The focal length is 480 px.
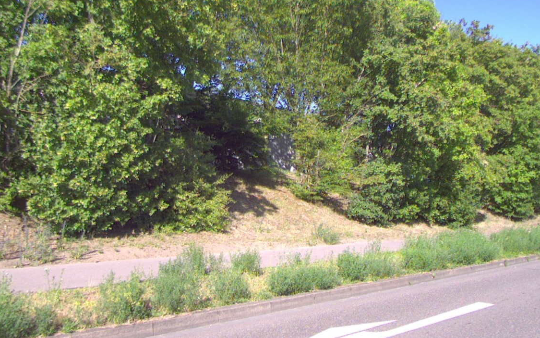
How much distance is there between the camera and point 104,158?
9903 millimetres

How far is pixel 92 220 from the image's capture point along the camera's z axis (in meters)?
11.1

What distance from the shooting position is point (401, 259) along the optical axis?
1002 centimetres

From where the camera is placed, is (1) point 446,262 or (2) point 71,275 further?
(1) point 446,262

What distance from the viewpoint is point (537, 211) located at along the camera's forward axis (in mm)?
31363

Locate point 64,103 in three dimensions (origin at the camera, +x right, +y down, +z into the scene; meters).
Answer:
(-4.32, -1.32, 9.74)

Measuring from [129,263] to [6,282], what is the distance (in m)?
2.70

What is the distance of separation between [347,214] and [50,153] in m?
12.1

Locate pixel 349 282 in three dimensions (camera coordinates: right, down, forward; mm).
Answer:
(1399, 1934, 8522)

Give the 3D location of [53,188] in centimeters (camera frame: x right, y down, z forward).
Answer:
(-463, 40, 976)

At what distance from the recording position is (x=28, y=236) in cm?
899

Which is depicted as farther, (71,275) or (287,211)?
(287,211)

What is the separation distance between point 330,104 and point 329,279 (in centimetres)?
1577

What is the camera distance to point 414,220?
21.2 meters

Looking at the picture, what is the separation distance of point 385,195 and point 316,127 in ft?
17.4

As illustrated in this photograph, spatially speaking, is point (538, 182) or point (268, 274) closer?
point (268, 274)

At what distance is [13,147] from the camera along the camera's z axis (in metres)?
10.2

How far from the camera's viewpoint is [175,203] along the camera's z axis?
40.0ft

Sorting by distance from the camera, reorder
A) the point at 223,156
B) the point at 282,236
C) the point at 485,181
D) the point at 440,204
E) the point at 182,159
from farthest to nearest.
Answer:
the point at 485,181 > the point at 440,204 > the point at 223,156 > the point at 282,236 > the point at 182,159

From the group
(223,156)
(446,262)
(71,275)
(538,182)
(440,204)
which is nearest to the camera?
(71,275)

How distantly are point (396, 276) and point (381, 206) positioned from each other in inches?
356

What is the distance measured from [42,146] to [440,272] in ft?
29.5

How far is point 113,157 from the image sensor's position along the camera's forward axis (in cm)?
1017
